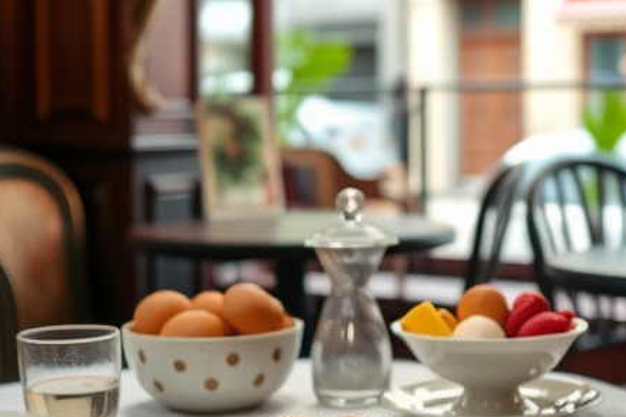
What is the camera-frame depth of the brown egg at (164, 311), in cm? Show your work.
Opposite edges: (133, 331), (181, 293)
Real size across the view ≈ 6.8 cm
Size in pixels = √((181 − 133)² + (331 − 293)²) = 61 px
Focal length ≈ 1280 px
Depth = focal length × real size ÷ size in pixels = 1280 × 6.8 ÷ 61 = 142.7 cm
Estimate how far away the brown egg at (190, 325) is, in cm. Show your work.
Opposite edges: (159, 331), (229, 331)
Real size across the view ≈ 7.5 cm
Size in pixels = 229 − 159 = 70 px
Depth = focal length × real size ÷ size in pixels = 1280 × 7.5 ÷ 70 = 137.1 cm
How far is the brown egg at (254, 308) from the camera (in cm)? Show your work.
Opposite edges: (222, 312), (285, 312)
Real size across the view ≈ 6.9 cm
Size in pixels = 285 − 222 = 63 px
Depth = focal length × real size ÷ size in pixels = 1280 × 6.9 ÷ 63 = 140.2 cm
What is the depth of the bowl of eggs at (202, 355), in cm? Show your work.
Opposite edges: (123, 345), (300, 345)
Real size across the view ≈ 19.2 cm
Size in pixels = 300 − 123 = 177 px
Depth = focal length × real size ÷ size in pixels = 1280 × 19.2 ÷ 177 = 138.8 cm
